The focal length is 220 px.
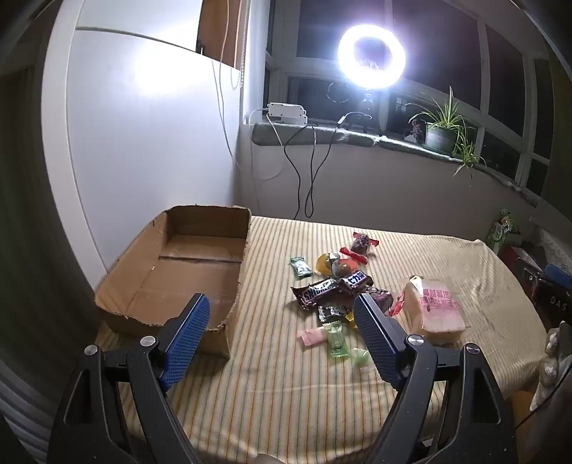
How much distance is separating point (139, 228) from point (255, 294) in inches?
8.63

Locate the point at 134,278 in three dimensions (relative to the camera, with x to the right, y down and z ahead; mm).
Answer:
(-213, 61, 263)

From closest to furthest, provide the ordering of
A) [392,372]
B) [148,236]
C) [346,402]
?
[392,372], [346,402], [148,236]

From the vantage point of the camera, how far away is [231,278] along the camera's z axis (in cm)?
31.7

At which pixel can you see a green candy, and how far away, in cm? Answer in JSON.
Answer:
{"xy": [300, 267], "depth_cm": 35.2}

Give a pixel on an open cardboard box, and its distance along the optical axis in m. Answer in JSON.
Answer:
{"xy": [200, 264], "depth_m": 0.337}

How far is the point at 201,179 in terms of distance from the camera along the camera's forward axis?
51.1 cm

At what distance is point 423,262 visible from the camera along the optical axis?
376mm

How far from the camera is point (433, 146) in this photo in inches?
26.26

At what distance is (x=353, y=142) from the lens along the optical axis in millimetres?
658

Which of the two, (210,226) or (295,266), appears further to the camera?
(210,226)

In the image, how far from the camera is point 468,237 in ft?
2.435

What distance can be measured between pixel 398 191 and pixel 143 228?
0.778 m

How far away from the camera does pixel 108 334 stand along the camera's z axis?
0.199 meters

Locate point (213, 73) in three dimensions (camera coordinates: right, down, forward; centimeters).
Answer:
(-17.1, -41.4, 42.4)

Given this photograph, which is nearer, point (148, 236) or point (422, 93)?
point (148, 236)

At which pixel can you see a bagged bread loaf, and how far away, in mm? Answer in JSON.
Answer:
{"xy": [434, 309], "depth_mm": 233}

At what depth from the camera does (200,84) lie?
1.262 feet

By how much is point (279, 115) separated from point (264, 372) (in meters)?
0.777

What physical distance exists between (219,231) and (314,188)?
45.1cm
